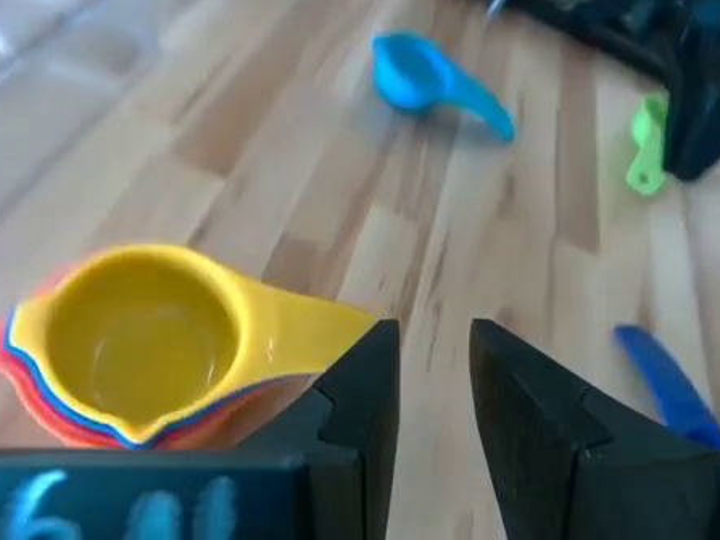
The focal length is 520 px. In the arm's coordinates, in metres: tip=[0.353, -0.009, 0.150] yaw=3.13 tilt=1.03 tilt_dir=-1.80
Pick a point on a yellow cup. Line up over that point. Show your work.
Yellow cup: at (158, 332)
Going straight down, the gripper lands at: (294, 502)
Error right in the picture: about -0.072 m
Error up in the picture: about 0.054 m
Picture right, in the arm's axes = (cos(yaw), sin(yaw)) = (cos(3.13), sin(3.13)) = (-1.000, 0.012)
Picture up, in the arm's axes = (-sin(yaw), cos(yaw)) = (-0.012, -1.000)
Move = error right * picture right + error up * picture up = -0.072 * (-1.000, 0.012) + 0.054 * (-0.012, -1.000) = (0.071, -0.055) m
Target = tip + move = (0.353, -0.009) + (0.071, -0.055) = (0.424, -0.064) m
Length of the move = sqrt(0.071^2 + (-0.055)^2) = 0.090 m
Already lined up (within 0.02 m)? 0.090 >= 0.02, so no
